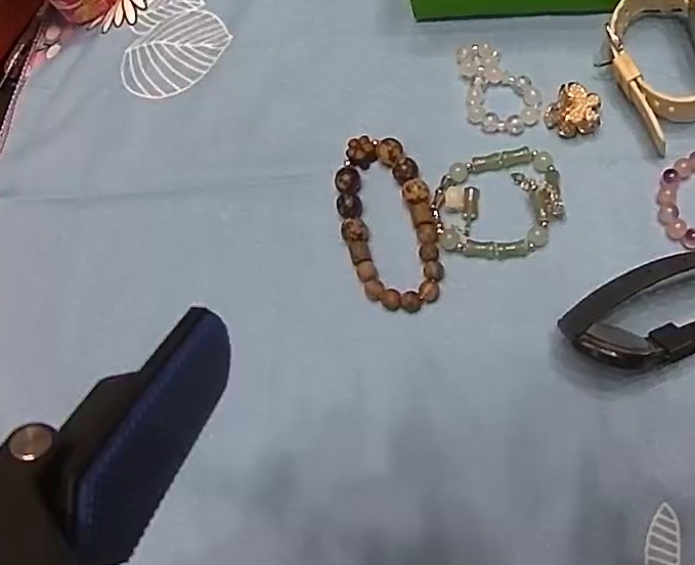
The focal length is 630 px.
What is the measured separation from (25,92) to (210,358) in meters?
0.34

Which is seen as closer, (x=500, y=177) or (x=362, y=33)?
(x=500, y=177)

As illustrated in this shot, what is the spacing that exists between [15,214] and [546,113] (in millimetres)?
295

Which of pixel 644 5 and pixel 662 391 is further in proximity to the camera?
pixel 644 5

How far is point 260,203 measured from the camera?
0.940 ft

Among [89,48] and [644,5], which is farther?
[89,48]

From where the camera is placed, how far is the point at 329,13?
0.31 m

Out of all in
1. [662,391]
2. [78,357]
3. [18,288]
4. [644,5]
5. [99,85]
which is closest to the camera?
[662,391]

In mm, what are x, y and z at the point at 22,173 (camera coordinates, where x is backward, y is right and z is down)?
(-340, -198, -52)

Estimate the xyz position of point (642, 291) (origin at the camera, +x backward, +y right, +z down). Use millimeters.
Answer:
(-227, 113, 7)

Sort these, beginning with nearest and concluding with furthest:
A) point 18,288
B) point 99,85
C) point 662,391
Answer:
point 662,391 → point 18,288 → point 99,85

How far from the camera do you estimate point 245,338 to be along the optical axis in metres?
0.27

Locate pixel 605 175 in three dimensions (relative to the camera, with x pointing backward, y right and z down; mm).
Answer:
(-244, 107, -43)

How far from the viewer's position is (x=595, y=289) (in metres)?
0.23

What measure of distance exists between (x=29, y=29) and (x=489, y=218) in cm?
34.2

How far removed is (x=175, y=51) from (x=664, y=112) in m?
0.26

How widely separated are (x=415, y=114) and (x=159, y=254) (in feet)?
0.46

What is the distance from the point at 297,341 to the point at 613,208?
0.464ft

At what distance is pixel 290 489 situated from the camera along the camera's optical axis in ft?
0.81

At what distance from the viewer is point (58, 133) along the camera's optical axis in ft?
1.11

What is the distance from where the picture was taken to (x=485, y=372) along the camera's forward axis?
0.778 feet

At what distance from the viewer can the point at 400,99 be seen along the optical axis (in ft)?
0.92

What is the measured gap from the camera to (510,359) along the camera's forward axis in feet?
0.77
